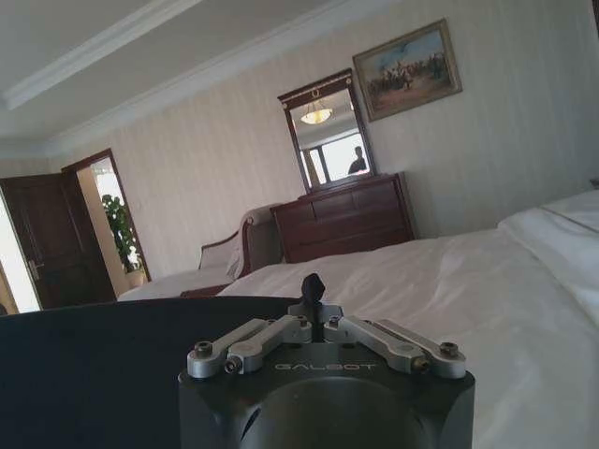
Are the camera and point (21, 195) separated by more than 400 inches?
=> No
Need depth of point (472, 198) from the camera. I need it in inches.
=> 123 inches
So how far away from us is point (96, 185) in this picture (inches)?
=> 194 inches
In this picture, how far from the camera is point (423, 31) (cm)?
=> 301 centimetres
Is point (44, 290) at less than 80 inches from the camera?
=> No
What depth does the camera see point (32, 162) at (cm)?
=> 451 centimetres
